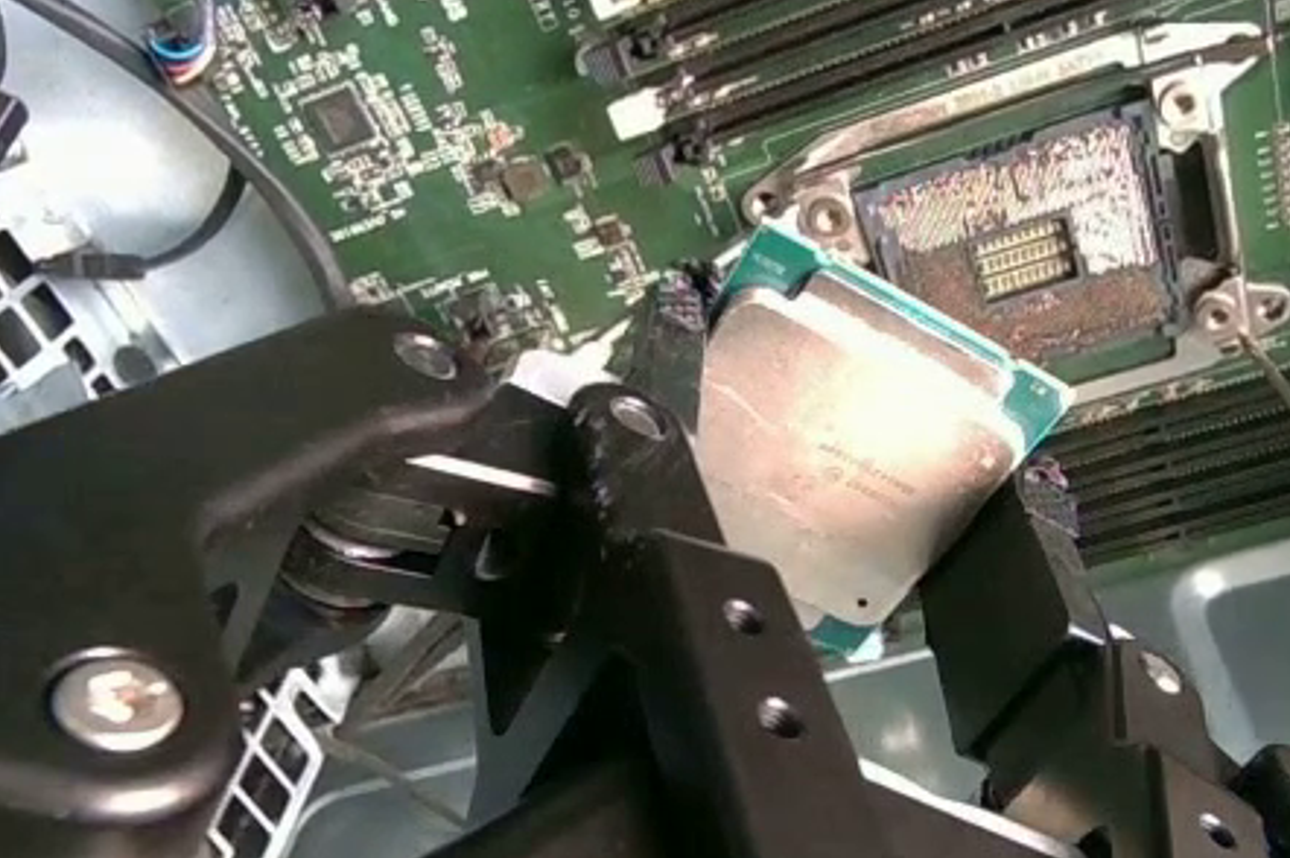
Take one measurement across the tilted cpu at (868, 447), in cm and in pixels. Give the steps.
Physical span: about 4.4 cm
Edge pixels: (708, 306), (959, 528)
Span in the image = sqrt((959 - 708)^2 + (528 - 306)^2) = 335 px
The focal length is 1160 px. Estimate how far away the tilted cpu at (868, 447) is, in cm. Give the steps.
Distance from the camera = focal length * physical span / span in the image = 1160 * 4.4 / 335 = 15.2 cm
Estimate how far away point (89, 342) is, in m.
0.26
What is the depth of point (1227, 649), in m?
0.26
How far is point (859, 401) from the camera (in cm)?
14.7
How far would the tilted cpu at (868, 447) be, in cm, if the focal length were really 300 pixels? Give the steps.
Distance from the camera = focal length * physical span / span in the image = 300 * 4.4 / 335 = 3.9 cm
